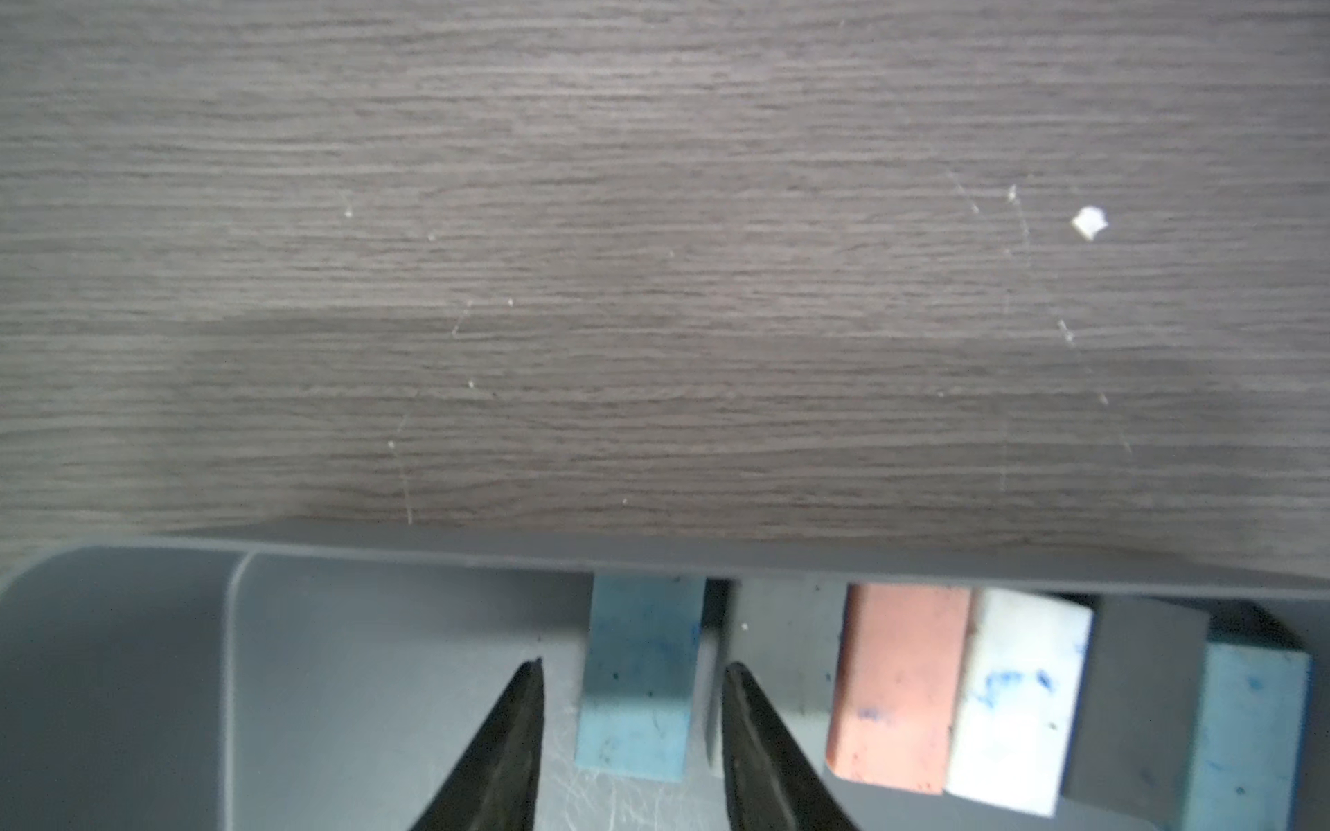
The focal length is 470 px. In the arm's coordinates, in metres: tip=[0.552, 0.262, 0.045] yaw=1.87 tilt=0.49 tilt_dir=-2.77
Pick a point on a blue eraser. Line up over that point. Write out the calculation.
Blue eraser: at (636, 690)
Going straight down, the gripper lands at: (649, 670)
Gap right in the image ≈ -0.003 m
Gap up in the image ≈ -0.004 m
Image right, in the arm's axes = (cos(yaw), sin(yaw)) = (cos(1.87), sin(1.87)) = (-0.295, 0.956)
Image up, in the arm's axes = (-sin(yaw), cos(yaw)) = (-0.956, -0.295)
Move = gap right × image right + gap up × image up = -0.003 × (-0.295, 0.956) + (-0.004) × (-0.956, -0.295) = (0.005, -0.002) m
New position = tip + move = (0.552, 0.262) + (0.005, -0.002) = (0.557, 0.260) m
Distance to move = √(0.005² + (-0.002)²) = 0.005 m
Lined up before moving (within 0.02 m)? 0.005 < 0.02, so yes
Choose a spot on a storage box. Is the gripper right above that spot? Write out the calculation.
Storage box: at (360, 684)
Going straight down, the gripper lands at: (649, 670)
Gap right in the image ≈ -0.071 m
Gap up in the image ≈ -0.010 m
Image right, in the arm's axes = (cos(yaw), sin(yaw)) = (cos(1.87), sin(1.87)) = (-0.295, 0.956)
Image up, in the arm's axes = (-sin(yaw), cos(yaw)) = (-0.956, -0.295)
Move = gap right × image right + gap up × image up = -0.071 × (-0.295, 0.956) + (-0.010) × (-0.956, -0.295) = (0.031, -0.065) m
New position = tip + move = (0.552, 0.262) + (0.031, -0.065) = (0.583, 0.197) m
Distance to move = √(0.031² + (-0.065)²) = 0.072 m
Lined up (within 0.02 m)? 0.072 ≥ 0.02, so no
